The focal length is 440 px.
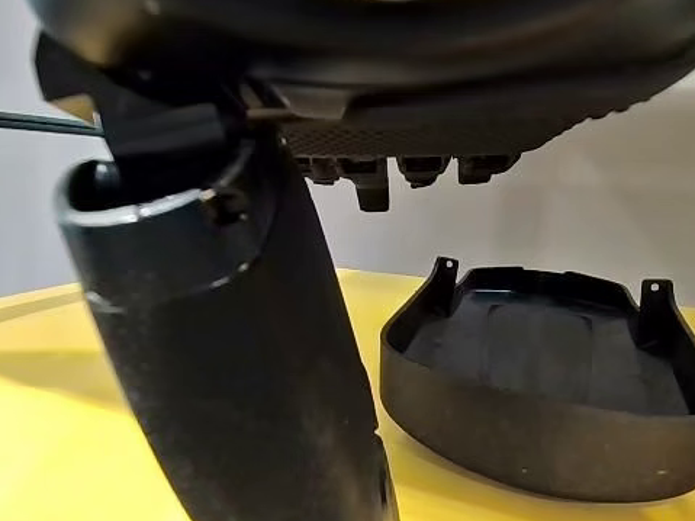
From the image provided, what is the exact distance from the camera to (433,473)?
0.19m

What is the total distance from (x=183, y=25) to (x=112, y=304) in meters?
0.03

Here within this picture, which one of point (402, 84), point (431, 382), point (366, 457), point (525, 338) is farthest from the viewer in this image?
point (525, 338)

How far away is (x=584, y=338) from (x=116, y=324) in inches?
11.73

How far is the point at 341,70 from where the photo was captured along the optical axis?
0.05m

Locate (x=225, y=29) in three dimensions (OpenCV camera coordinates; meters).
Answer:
(-0.013, -0.026, 0.050)

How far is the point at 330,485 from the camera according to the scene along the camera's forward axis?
71mm

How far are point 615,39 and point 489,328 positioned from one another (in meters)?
0.28

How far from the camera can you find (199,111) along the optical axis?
2.19 inches

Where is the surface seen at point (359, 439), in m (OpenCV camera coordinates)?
(0.002, 0.030, 0.075)

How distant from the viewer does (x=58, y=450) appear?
214mm

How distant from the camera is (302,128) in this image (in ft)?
0.21

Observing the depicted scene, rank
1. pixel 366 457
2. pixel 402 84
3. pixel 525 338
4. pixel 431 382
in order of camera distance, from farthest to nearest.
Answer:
pixel 525 338 > pixel 431 382 > pixel 366 457 > pixel 402 84

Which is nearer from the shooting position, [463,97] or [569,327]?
[463,97]

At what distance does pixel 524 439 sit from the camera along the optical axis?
0.16 m

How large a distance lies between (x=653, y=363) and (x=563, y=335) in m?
0.06

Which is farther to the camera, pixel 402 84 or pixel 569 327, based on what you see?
pixel 569 327

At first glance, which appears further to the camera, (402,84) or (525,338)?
(525,338)

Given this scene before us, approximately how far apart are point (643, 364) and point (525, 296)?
0.12m

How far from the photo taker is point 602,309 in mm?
331

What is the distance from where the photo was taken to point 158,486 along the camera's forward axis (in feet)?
0.62

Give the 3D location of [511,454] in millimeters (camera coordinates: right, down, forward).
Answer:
(65, 77, 168)

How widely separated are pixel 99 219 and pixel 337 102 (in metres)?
0.03
